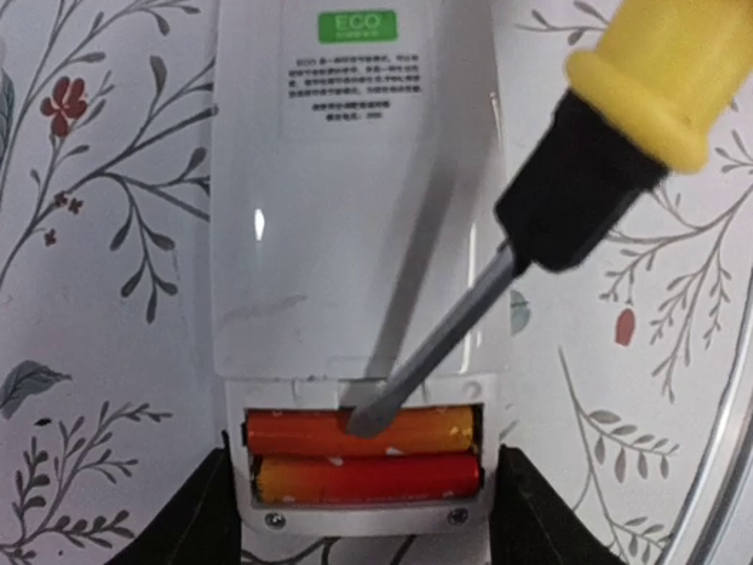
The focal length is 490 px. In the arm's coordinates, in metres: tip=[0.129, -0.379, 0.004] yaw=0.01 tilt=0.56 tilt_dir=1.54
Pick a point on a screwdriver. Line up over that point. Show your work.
Screwdriver: at (696, 23)
Where the gripper would land: (365, 473)
Offset right in the image ≈ 0.031 m
Offset up in the image ≈ 0.064 m
Image right, in the arm's axes = (cos(yaw), sin(yaw)) = (cos(0.01), sin(0.01)) = (1.000, 0.010)
Image up, in the arm's axes = (-sin(yaw), cos(yaw)) = (-0.010, 1.000)
Move = offset right × image right + offset up × image up = 0.031 × (1.000, 0.010) + 0.064 × (-0.010, 1.000) = (0.030, 0.064) m
Target = tip + move = (0.129, -0.379) + (0.030, 0.064) = (0.159, -0.315) m
Distance to move = √(0.030² + 0.064²) = 0.071 m
Lined up before the move (within 0.02 m)? 0.071 ≥ 0.02, so no
